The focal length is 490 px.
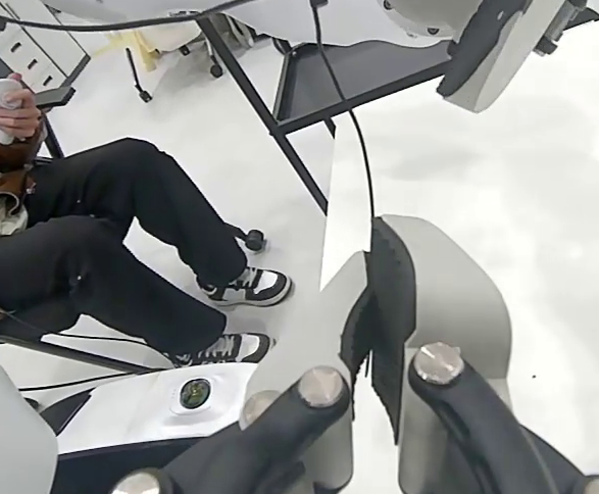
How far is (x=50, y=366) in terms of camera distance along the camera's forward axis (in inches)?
45.92

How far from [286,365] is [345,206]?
1.122ft

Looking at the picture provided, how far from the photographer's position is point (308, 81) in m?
0.91

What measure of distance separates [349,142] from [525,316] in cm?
24.5

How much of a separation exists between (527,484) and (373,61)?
889 mm

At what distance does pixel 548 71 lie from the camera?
416 mm

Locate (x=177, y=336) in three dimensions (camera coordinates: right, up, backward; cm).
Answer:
(-18.9, -13.9, -87.0)

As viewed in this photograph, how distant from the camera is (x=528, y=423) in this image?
0.27m

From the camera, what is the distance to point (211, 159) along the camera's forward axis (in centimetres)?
141.0

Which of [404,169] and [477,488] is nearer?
[477,488]

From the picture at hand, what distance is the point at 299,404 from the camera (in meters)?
0.08

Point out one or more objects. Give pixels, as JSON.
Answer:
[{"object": "tie", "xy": [355, 124]}]

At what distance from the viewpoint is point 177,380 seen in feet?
2.20

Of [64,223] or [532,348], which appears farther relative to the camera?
[64,223]

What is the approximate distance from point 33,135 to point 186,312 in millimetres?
375

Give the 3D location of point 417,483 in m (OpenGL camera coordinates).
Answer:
(0.020, -0.040, -0.087)

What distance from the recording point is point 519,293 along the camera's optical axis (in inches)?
12.46

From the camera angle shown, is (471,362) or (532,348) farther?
(532,348)
